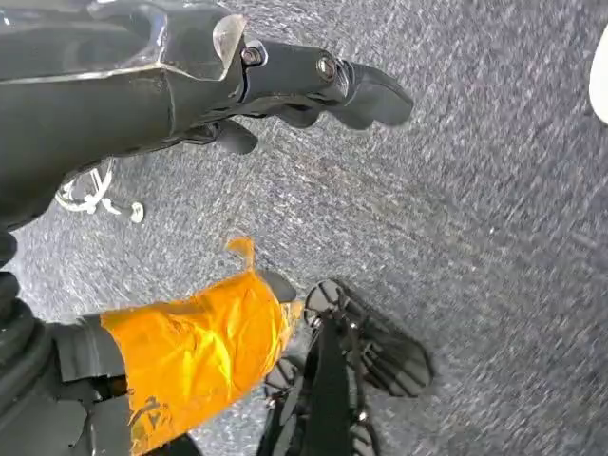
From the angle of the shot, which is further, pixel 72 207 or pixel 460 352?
pixel 72 207

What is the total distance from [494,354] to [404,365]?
13.0 centimetres

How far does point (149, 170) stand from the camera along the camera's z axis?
943mm

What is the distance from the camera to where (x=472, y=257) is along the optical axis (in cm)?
57.4

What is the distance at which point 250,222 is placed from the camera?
0.79 m

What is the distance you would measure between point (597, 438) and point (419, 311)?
26.4cm

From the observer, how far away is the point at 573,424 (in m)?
0.51

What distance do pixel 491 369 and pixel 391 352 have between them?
14.1 centimetres

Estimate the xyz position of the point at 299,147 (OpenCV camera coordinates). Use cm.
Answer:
(-0.7, -14.3, 72.9)

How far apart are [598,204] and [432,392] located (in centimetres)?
34.5

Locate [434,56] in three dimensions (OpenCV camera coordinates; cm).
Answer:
(19.3, -25.4, 59.7)

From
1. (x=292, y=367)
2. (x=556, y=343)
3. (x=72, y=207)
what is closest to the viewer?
(x=556, y=343)

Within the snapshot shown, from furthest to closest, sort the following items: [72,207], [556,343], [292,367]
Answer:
[72,207] → [292,367] → [556,343]

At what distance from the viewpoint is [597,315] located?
494 millimetres

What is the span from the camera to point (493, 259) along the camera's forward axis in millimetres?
559

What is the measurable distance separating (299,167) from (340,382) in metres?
0.40

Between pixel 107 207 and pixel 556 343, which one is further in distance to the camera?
pixel 107 207

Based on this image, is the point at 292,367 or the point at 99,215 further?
the point at 99,215

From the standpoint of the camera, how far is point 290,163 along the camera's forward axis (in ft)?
2.43

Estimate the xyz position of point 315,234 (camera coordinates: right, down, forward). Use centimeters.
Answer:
(2.1, 1.1, 71.4)

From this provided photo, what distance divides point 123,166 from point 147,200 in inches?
4.61

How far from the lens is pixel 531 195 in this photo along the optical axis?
0.53m

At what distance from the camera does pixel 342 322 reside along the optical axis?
645 mm
